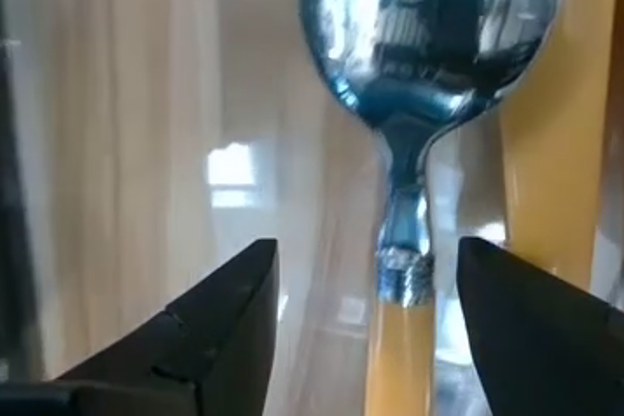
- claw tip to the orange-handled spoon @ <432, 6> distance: 52mm.
